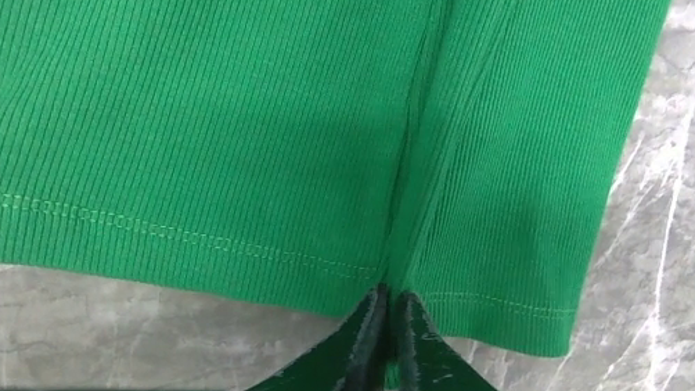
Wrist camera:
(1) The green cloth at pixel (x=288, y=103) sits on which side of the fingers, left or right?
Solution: left
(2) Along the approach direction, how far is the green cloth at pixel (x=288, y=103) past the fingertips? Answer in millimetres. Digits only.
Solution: 43
